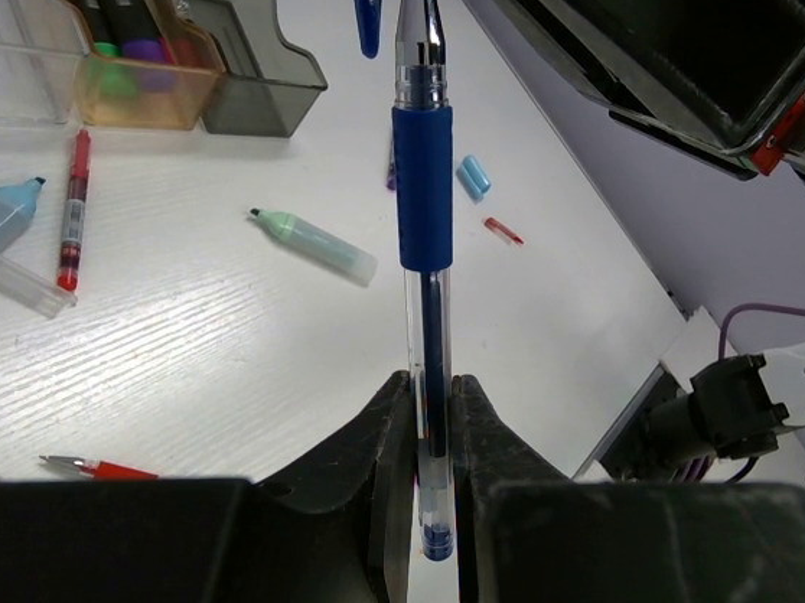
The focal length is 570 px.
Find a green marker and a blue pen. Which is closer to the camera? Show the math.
Green marker: at (287, 228), depth ≈ 41.7 cm
Blue pen: at (421, 116), depth ≈ 9.1 cm
Depths: 9.1 < 41.7
Closer: blue pen
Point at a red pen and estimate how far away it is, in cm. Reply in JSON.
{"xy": [72, 221], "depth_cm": 32.8}
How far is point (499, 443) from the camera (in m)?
0.095
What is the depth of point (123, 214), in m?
0.356
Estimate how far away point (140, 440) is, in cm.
30.6
